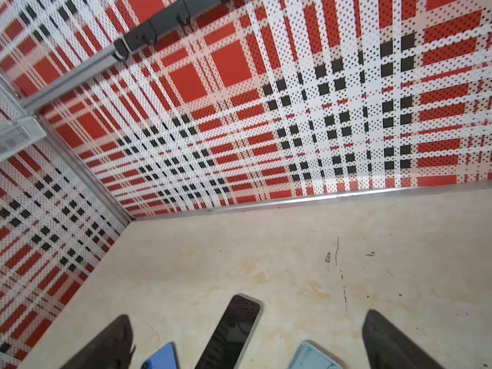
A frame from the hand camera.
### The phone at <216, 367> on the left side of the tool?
yes

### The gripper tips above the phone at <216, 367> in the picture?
yes

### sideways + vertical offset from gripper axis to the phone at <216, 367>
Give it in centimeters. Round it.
5 centimeters left and 33 centimeters down

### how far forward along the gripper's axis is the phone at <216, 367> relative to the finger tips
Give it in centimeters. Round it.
17 centimeters

